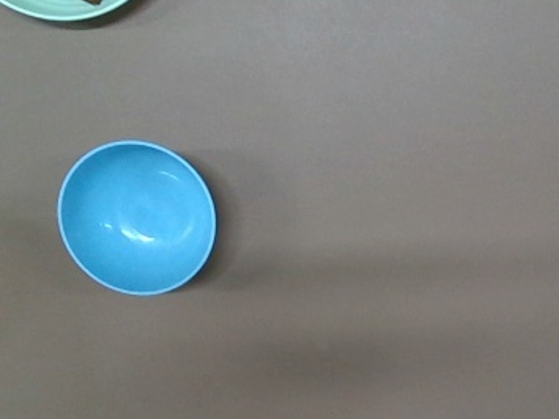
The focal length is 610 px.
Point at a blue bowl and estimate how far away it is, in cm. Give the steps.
Position in the image: (137, 213)
Edges: (79, 159), (194, 274)
Size in pixels = sqrt((194 - 79)**2 + (274 - 159)**2) = 163 px
Actual size ~ 13.5 cm
Depth = focal length * actual size / size in pixels = 610 * 13.5 / 163 = 50.5 cm
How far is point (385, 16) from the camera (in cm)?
54.3
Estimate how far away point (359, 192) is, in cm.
57.9
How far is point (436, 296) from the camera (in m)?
0.60
